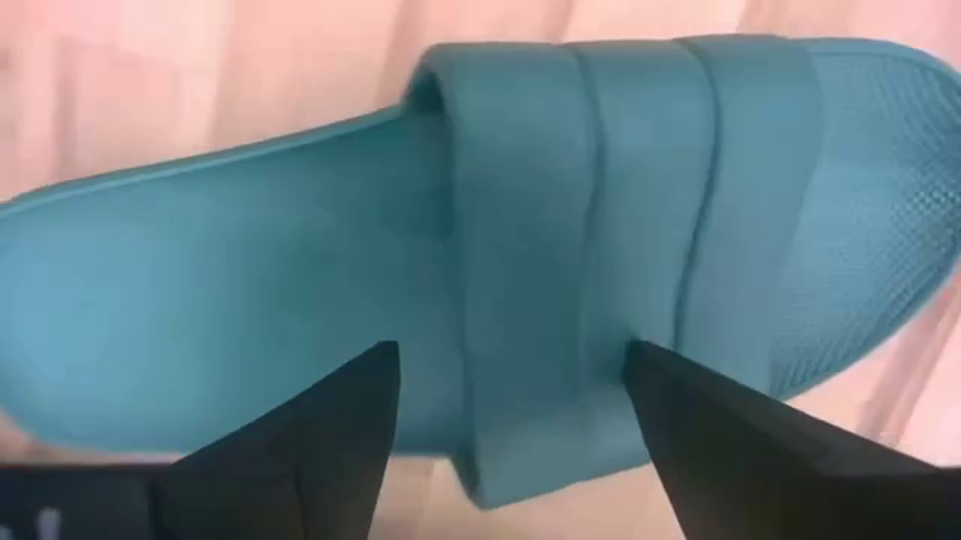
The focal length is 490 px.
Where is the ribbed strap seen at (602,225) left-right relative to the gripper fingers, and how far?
Right 1.7 cm.

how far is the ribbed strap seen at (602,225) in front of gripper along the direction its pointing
0.7 cm.

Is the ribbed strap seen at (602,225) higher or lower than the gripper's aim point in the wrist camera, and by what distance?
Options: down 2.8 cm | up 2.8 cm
up 2.8 cm

